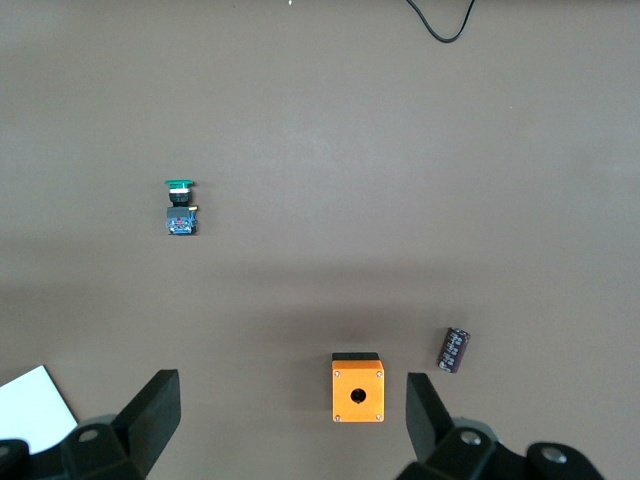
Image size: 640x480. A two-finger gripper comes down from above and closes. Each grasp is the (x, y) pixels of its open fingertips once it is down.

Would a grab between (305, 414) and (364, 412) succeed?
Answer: No

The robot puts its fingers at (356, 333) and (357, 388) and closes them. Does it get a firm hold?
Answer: No

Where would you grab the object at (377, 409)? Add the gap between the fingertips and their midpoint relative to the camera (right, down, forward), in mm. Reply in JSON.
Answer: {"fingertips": [[326, 385], [387, 384]], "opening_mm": 90, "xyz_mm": [51, 212, 571]}

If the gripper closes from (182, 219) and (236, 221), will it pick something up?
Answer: No

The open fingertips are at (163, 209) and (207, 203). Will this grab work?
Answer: Yes

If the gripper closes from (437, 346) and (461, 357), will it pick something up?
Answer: Yes

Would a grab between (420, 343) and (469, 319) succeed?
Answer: No

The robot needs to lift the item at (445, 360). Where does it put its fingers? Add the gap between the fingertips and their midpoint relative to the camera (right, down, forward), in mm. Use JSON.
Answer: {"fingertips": [[426, 357], [476, 336]], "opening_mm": 82, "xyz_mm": [197, 162, 589]}

